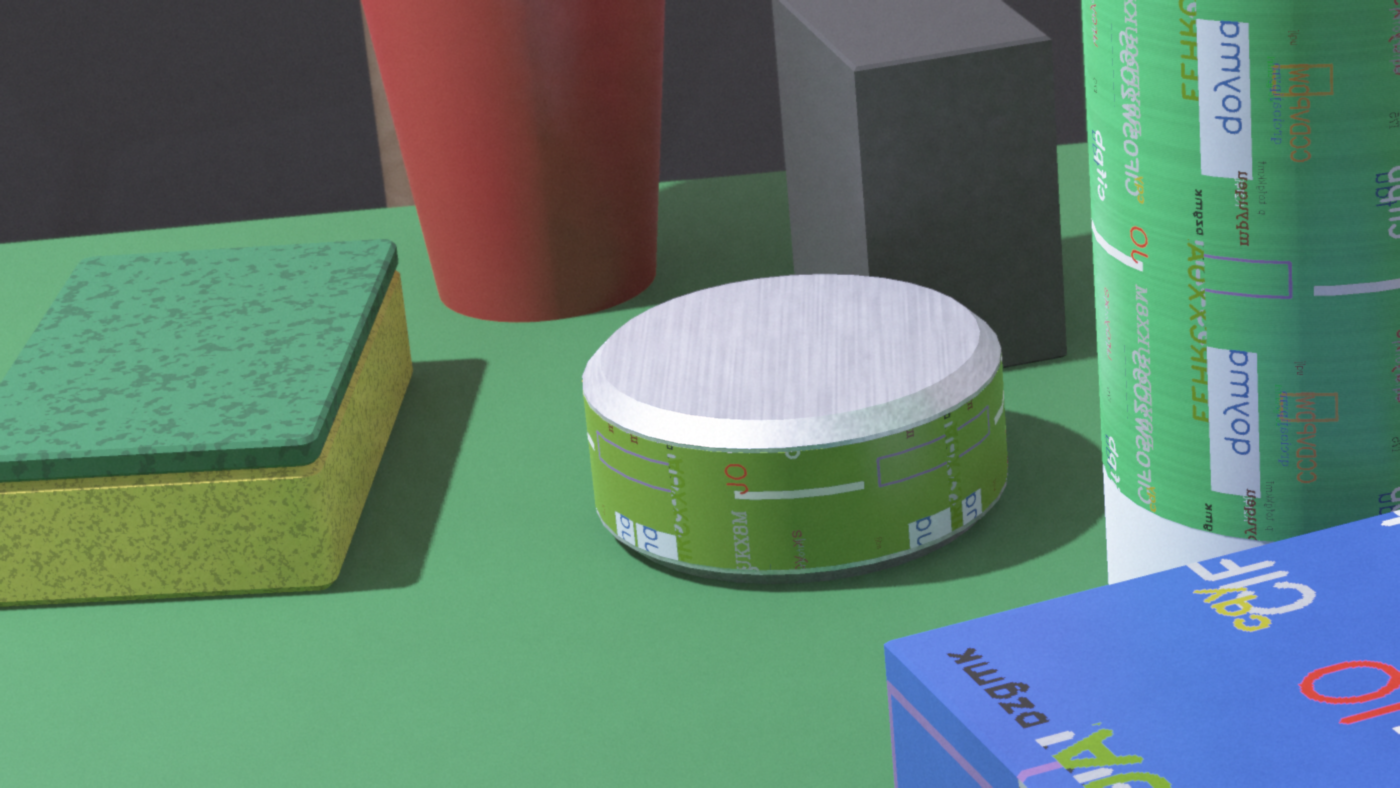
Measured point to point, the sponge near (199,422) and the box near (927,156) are 6.6 in apart.
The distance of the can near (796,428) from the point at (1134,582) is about 4.9 in.
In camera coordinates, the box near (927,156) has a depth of 28.6 in.
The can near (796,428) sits 25.4 in from the camera.
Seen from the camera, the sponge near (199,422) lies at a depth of 26.6 in.
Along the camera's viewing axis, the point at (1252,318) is 21.8 in out.
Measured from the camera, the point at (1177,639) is 20.4 in away.
